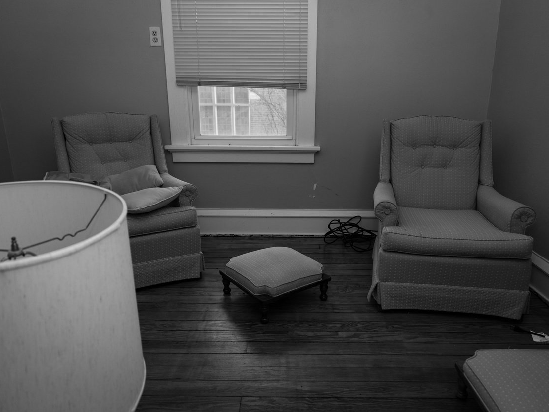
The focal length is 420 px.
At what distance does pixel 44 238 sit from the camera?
725 mm

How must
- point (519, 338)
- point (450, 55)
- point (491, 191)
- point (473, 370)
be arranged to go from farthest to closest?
point (450, 55), point (491, 191), point (519, 338), point (473, 370)

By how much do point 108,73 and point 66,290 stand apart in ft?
10.1

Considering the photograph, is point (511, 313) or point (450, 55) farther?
point (450, 55)

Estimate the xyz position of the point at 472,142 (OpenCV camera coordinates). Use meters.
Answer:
(1.32, -0.42, 2.73)

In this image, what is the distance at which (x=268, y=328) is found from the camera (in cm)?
212

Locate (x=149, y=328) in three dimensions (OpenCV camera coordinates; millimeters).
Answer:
(-633, 623, 2132)

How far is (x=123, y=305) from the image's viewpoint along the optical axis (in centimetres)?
58

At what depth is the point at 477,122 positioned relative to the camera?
2739 millimetres

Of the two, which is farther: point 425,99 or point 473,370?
point 425,99

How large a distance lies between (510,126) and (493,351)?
190 centimetres

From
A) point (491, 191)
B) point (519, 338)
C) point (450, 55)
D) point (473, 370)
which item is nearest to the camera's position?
point (473, 370)

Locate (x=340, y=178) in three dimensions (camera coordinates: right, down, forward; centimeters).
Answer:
(54, -22, 333)

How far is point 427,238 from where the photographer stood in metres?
2.12

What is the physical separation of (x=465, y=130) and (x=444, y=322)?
1305mm

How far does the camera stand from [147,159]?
3020 millimetres

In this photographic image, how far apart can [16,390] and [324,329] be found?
1.77 meters

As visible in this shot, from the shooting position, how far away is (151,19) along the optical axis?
304 cm

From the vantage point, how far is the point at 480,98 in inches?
123

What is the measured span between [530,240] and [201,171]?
2316mm

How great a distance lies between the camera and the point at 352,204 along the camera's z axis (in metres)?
3.39

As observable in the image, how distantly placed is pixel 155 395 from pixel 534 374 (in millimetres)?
1384

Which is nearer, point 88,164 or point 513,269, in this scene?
point 513,269
